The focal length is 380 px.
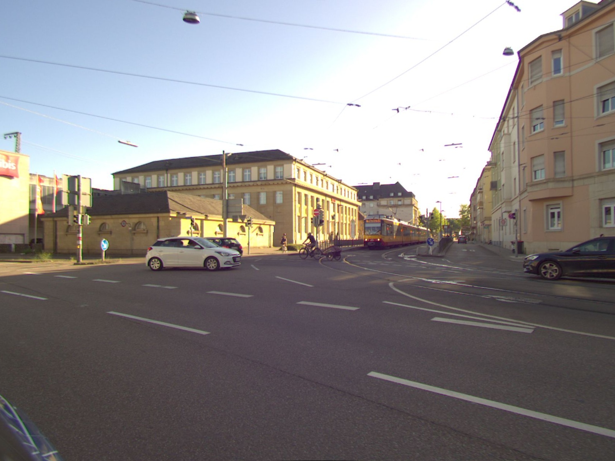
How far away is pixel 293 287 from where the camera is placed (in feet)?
35.0

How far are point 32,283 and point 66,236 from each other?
29.4 meters

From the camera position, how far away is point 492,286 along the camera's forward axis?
1028 cm

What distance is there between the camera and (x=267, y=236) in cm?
5147

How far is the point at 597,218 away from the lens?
2280 cm

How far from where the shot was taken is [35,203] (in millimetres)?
44988

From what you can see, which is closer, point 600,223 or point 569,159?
point 600,223

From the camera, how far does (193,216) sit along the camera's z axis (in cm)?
3689

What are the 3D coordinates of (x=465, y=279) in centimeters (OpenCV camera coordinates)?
(500, 152, 1194)

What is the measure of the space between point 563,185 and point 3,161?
5497 centimetres

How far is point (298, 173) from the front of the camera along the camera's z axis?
61.9m

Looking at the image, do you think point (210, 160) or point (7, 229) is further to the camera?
point (210, 160)

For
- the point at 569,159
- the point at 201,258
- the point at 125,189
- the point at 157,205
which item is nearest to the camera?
the point at 201,258

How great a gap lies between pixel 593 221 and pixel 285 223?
4175cm

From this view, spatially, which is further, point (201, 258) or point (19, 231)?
point (19, 231)

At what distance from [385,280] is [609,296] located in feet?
18.5

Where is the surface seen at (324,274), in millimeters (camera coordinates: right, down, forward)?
(648, 1581, 14124)

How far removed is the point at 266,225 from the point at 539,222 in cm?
3275

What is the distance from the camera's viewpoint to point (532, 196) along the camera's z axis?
26.7 meters

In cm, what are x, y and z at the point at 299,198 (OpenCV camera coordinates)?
(-130, -501, 6175)

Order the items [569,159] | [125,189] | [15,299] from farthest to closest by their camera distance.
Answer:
1. [125,189]
2. [569,159]
3. [15,299]

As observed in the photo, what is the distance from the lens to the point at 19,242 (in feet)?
152

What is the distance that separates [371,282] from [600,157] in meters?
20.5
